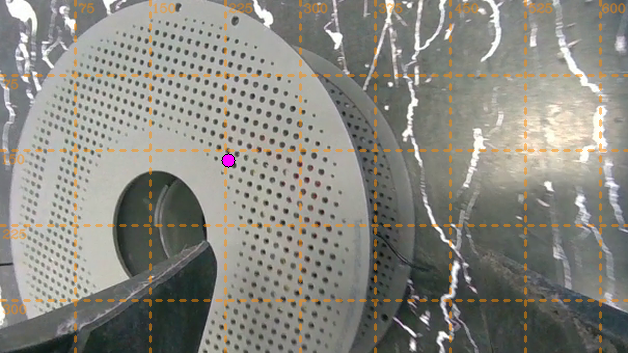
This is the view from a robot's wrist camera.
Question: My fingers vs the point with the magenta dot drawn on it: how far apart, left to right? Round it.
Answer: Left: 0.04 meters.

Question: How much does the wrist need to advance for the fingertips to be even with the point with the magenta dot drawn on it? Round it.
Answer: 0.04 meters.

